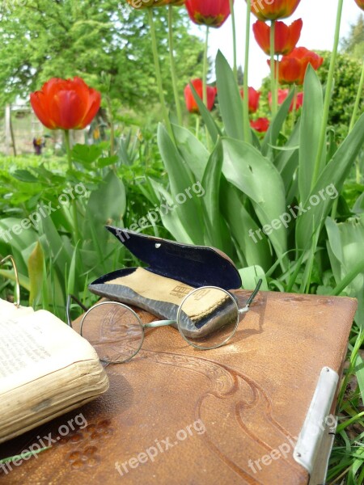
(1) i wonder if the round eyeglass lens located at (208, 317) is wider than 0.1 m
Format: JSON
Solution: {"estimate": false}
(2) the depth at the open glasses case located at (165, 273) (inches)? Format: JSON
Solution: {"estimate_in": 26}
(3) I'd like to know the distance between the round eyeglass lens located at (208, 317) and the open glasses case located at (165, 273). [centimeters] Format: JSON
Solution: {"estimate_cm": 10}
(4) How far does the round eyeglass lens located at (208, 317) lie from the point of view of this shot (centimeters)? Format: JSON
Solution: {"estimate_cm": 56}
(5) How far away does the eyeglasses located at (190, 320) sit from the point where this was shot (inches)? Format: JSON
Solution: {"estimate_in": 22}
